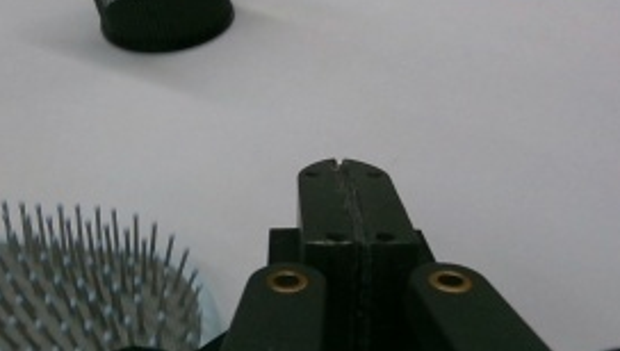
As seen in the photo, which lies farther from the camera: the spot at (327, 64) or the spot at (17, 336)?
=> The spot at (327, 64)
Determine whether the spot at (359, 331) is positioned at a distance of less than 8 inches from the camera.
=> Yes
which one is more distant the spot at (58, 160) or the spot at (3, 329)
=> The spot at (58, 160)
How far is the spot at (525, 290) from where the picture was taken?
=> Around 6.9 inches
distance the spot at (327, 64) and the spot at (525, 290)
=> Around 6.1 inches
